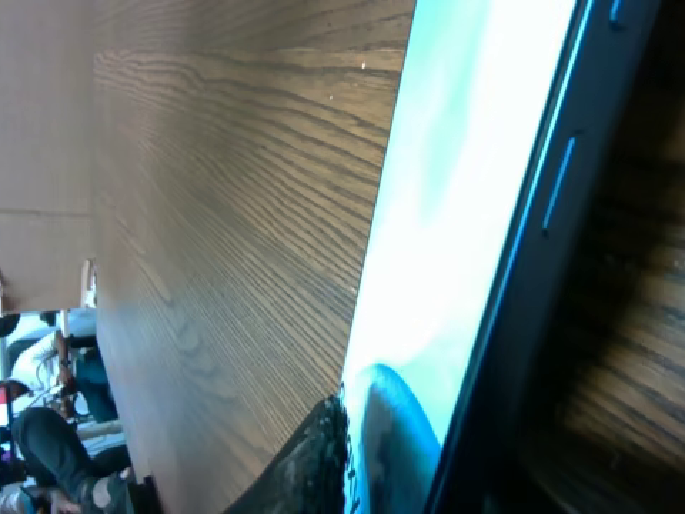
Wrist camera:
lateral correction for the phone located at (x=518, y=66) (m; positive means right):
+0.017
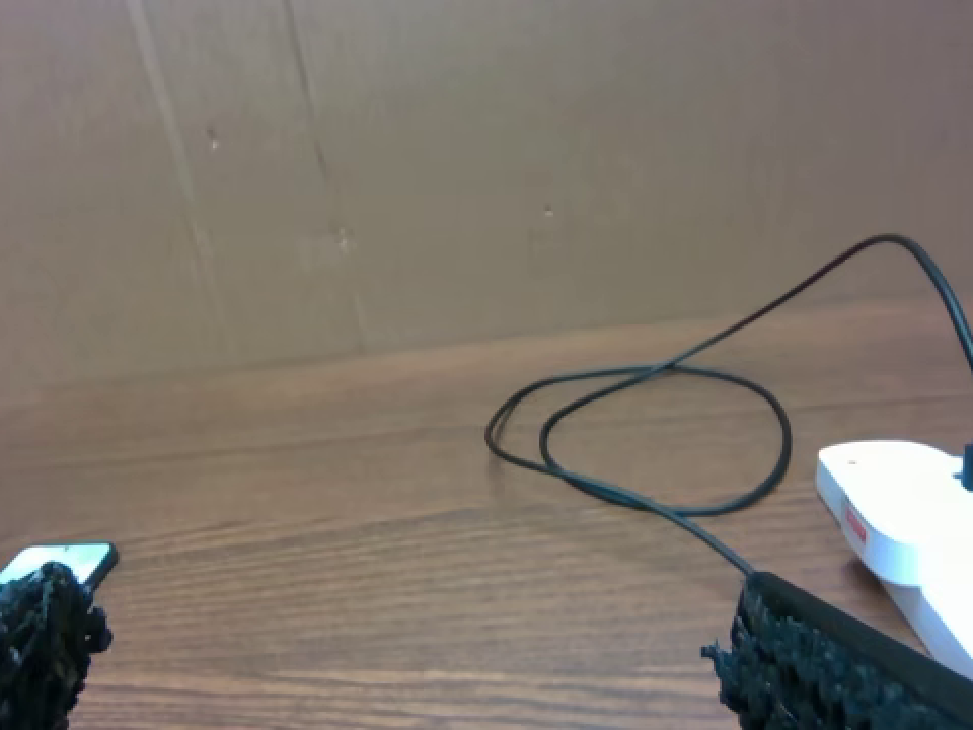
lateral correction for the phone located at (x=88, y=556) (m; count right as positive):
-0.213
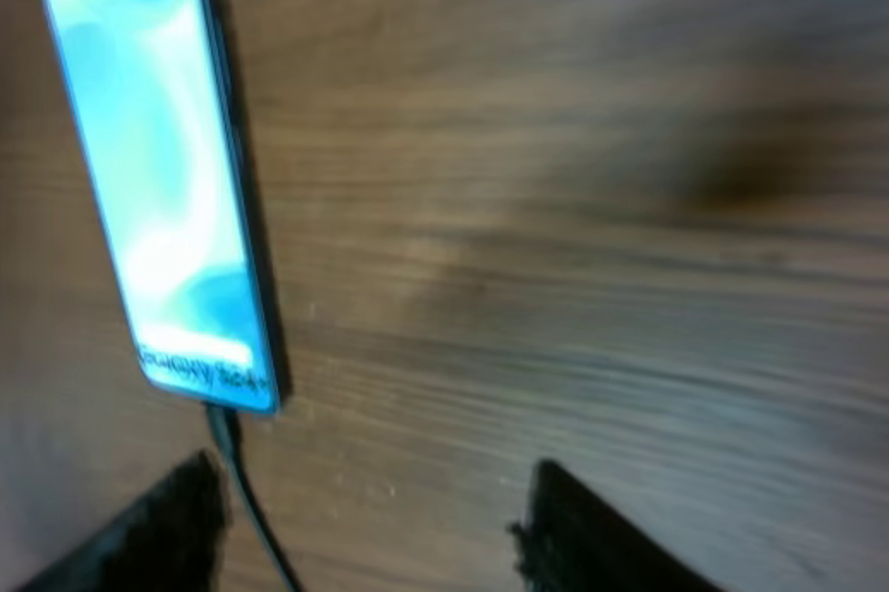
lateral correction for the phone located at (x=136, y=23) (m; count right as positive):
-0.078
